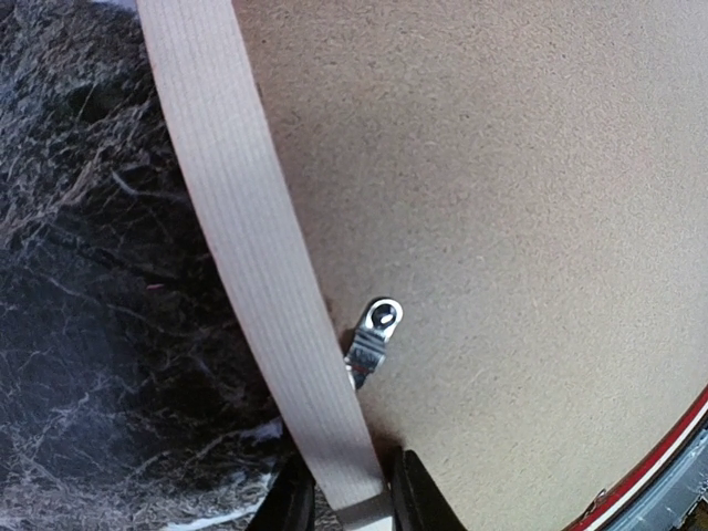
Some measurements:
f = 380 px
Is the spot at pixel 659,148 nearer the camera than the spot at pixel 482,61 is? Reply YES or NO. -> NO.
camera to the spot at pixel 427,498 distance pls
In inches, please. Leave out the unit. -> 2.6
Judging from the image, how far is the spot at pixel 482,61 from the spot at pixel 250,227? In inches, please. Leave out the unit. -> 2.6
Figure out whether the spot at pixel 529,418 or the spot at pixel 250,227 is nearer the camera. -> spot at pixel 250,227
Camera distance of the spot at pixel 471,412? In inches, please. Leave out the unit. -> 3.9
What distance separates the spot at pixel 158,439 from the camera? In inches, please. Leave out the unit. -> 3.3
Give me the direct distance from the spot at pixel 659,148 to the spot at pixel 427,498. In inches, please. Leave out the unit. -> 5.4
